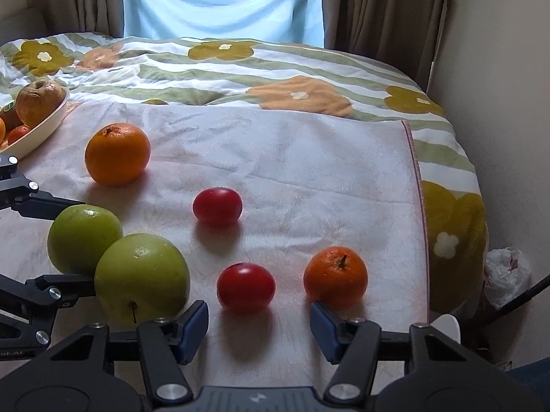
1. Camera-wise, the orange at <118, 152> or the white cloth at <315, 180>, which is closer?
the orange
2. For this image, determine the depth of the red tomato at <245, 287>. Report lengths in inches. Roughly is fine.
6 inches
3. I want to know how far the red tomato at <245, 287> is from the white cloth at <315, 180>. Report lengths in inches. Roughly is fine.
5 inches
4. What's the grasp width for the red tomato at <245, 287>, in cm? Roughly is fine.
3 centimetres
